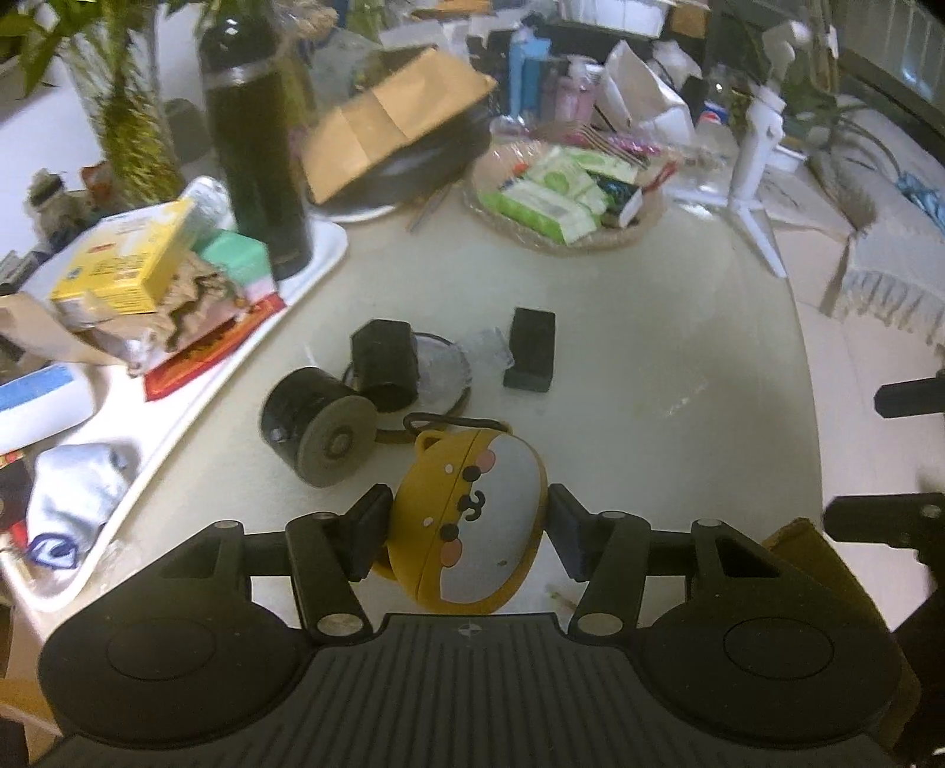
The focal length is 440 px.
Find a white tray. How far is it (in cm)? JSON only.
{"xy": [159, 422], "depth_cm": 26.3}
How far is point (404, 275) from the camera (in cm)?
37.5
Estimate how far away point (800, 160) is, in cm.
106.3
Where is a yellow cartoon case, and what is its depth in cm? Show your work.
Position in the image: (467, 516)
Edges: (394, 500), (539, 541)
Size in pixels = sqrt((539 - 394)**2 + (541 - 500)**2) = 151 px
True size ~ 4.7 cm
Distance from the camera = focal length * true size / size in pixels = 440 * 4.7 / 151 = 13.7 cm
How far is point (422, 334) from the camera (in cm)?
31.2
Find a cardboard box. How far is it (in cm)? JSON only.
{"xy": [123, 267], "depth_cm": 22.2}
